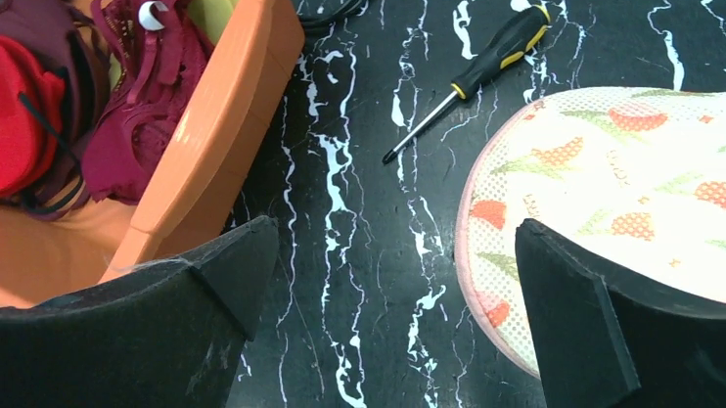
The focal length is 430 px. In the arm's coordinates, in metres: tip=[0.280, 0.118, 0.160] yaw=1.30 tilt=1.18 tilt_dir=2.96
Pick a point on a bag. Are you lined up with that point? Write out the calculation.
Bag: at (162, 51)
Where the gripper would land if it went straight down: (451, 264)
Gap right in the image ≈ -0.180 m
Gap up in the image ≈ 0.141 m
Image right, in the arm's axes = (cos(yaw), sin(yaw)) = (cos(1.30), sin(1.30)) = (0.267, 0.964)
Image up, in the arm's axes = (-sin(yaw), cos(yaw)) = (-0.964, 0.267)
Move = gap right * image right + gap up * image up = -0.180 * (0.267, 0.964) + 0.141 * (-0.964, 0.267) = (-0.184, -0.136) m
New position = tip + move = (0.280, 0.118) + (-0.184, -0.136) = (0.096, -0.018) m
Distance to move = sqrt((-0.184)^2 + (-0.136)^2) = 0.229 m
Lined up (within 0.02 m)? 0.229 >= 0.02, so no
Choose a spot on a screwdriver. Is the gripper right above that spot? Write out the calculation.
Screwdriver: at (522, 30)
Where the gripper would land if it went straight down: (451, 264)
Gap right in the image ≈ 0.060 m
Gap up in the image ≈ 0.157 m
Image right, in the arm's axes = (cos(yaw), sin(yaw)) = (cos(1.30), sin(1.30)) = (0.267, 0.964)
Image up, in the arm's axes = (-sin(yaw), cos(yaw)) = (-0.964, 0.267)
Move = gap right * image right + gap up * image up = 0.060 * (0.267, 0.964) + 0.157 * (-0.964, 0.267) = (-0.135, 0.100) m
New position = tip + move = (0.280, 0.118) + (-0.135, 0.100) = (0.145, 0.218) m
Distance to move = sqrt((-0.135)^2 + 0.100^2) = 0.168 m
Lined up (within 0.02 m)? 0.168 >= 0.02, so no
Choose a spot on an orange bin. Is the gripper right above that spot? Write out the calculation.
Orange bin: at (70, 253)
Where the gripper would land if it went straight down: (451, 264)
Gap right in the image ≈ -0.266 m
Gap up in the image ≈ 0.011 m
Image right, in the arm's axes = (cos(yaw), sin(yaw)) = (cos(1.30), sin(1.30)) = (0.267, 0.964)
Image up, in the arm's axes = (-sin(yaw), cos(yaw)) = (-0.964, 0.267)
Move = gap right * image right + gap up * image up = -0.266 * (0.267, 0.964) + 0.011 * (-0.964, 0.267) = (-0.082, -0.253) m
New position = tip + move = (0.280, 0.118) + (-0.082, -0.253) = (0.198, -0.135) m
Distance to move = sqrt((-0.082)^2 + (-0.253)^2) = 0.266 m
Lined up (within 0.02 m)? 0.266 >= 0.02, so no
